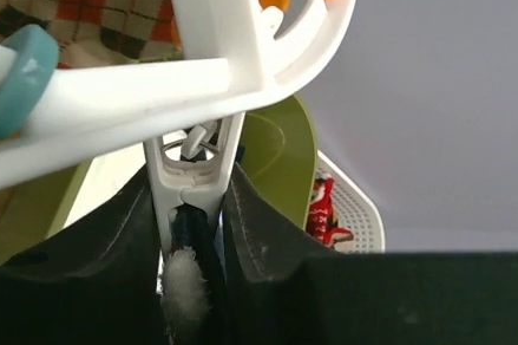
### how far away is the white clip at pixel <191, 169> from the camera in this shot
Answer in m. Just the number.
0.123

